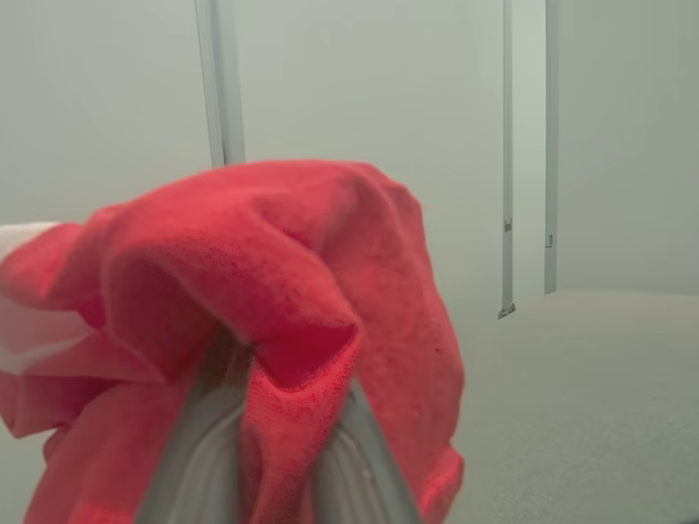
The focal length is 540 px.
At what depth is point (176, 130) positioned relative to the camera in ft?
2.586

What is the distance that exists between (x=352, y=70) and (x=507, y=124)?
2.294 ft

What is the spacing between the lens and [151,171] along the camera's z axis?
761 mm

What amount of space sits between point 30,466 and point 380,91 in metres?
0.947

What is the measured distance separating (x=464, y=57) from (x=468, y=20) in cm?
9.6

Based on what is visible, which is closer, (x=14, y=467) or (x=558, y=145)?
(x=14, y=467)

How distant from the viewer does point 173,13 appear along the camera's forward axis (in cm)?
76.2

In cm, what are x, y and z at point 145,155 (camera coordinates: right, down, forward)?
(-29.6, -15.7, 75.2)

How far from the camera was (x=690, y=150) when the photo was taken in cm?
130.9

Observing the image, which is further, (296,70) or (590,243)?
(590,243)

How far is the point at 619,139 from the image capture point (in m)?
1.399

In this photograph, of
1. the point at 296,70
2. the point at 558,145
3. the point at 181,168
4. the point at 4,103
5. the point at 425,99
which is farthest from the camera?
the point at 558,145

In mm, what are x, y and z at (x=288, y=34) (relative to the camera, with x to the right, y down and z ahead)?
(-107, -402, 937)

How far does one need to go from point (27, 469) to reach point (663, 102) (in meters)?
1.487

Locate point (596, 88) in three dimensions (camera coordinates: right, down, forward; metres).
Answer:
(0.616, -0.435, 1.415)

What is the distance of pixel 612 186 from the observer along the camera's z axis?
1.428 m

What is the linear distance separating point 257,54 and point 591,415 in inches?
28.90

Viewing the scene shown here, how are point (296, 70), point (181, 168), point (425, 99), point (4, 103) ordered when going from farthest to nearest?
point (425, 99), point (296, 70), point (181, 168), point (4, 103)

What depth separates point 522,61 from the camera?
1554 mm

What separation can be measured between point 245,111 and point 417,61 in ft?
1.766

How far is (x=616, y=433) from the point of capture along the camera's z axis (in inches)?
25.99

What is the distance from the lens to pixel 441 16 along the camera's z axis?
1.319 meters
